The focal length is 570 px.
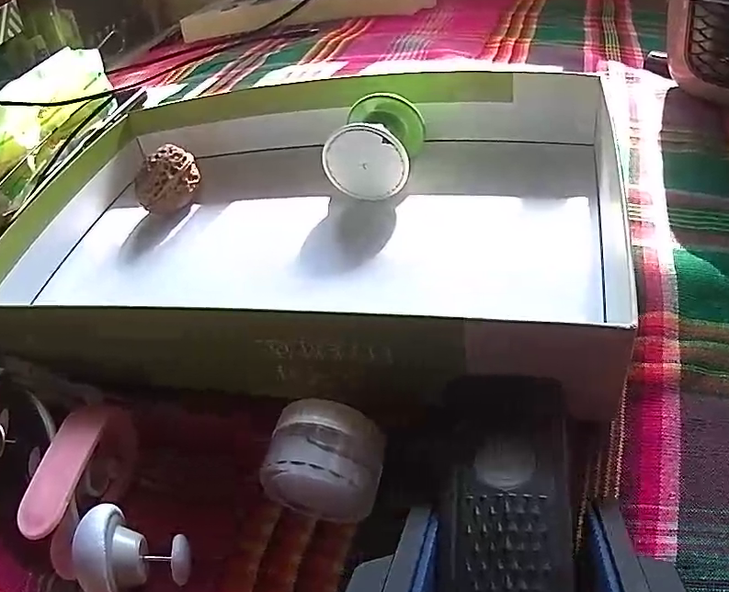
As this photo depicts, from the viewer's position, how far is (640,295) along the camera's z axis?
162 millimetres

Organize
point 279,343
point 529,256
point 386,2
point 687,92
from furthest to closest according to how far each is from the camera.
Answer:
point 386,2
point 687,92
point 529,256
point 279,343

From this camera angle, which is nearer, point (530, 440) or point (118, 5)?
point (530, 440)

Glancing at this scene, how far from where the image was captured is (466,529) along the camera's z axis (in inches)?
4.01

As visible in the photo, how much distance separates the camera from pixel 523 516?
101mm

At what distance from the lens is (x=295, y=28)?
0.472 meters

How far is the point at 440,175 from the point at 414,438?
123 mm

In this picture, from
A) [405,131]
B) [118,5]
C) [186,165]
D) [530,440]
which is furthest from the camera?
[118,5]

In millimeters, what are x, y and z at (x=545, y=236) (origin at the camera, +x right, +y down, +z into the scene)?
(62, -21, 188)

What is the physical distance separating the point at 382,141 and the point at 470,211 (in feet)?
0.137

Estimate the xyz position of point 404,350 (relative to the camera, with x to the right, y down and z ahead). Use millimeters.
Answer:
(9, 13, 131)

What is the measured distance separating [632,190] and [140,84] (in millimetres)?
424

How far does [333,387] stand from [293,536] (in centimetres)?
4.0

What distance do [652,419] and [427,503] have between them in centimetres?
6.6

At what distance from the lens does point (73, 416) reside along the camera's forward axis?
0.489ft

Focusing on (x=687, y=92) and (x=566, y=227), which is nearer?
(x=566, y=227)

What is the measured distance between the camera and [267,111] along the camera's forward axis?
10.38 inches

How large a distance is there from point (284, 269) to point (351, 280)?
2.8 cm

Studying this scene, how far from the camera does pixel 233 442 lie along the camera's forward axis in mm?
155

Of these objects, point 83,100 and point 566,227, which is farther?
point 83,100

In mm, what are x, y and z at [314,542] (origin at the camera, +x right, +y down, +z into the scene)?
(-14, 58, 127)

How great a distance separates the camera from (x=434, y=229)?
7.98 inches

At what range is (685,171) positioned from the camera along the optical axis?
0.210 meters
